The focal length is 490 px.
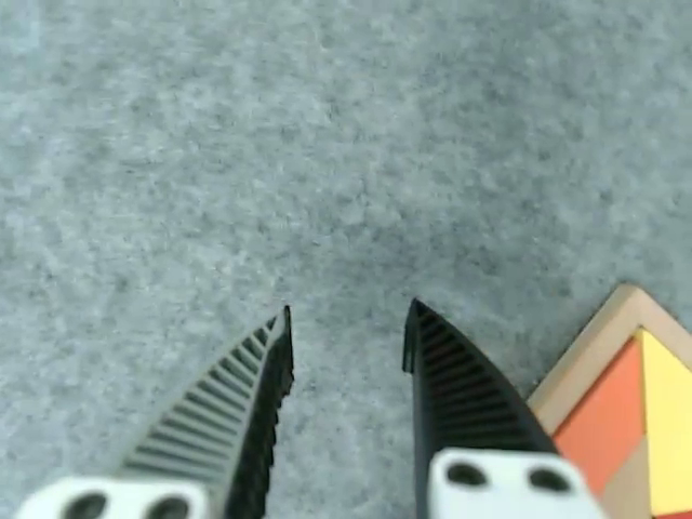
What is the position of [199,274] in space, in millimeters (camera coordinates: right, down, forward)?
(-48, 4, 160)

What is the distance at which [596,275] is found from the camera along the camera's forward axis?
0.182 m

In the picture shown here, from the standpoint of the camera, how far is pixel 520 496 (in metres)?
0.071

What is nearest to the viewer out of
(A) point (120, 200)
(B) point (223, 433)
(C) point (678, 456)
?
(B) point (223, 433)

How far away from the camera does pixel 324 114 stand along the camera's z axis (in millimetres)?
166

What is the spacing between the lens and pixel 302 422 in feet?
0.551

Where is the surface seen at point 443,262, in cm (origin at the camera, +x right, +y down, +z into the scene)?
(3.5, 0.0, 17.3)

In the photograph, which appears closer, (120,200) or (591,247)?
(120,200)

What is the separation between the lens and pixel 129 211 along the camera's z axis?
0.156 meters

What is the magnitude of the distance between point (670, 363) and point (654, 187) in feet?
0.214

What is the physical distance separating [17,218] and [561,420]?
0.628 feet

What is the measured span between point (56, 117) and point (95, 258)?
4.6 cm

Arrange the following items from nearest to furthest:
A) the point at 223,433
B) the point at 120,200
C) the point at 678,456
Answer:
the point at 223,433 < the point at 120,200 < the point at 678,456

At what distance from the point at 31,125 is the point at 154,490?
0.131 meters

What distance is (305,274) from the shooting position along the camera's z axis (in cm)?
16.5

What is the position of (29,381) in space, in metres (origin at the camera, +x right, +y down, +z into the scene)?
(-0.101, 0.039, 0.157)

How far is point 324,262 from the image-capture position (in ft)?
0.543

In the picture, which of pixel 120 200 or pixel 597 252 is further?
pixel 597 252

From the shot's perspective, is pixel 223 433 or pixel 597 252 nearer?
pixel 223 433

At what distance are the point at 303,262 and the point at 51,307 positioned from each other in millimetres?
81

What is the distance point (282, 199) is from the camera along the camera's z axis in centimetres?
16.3

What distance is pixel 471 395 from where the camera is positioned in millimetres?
96

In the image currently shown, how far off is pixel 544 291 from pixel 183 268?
0.418 feet
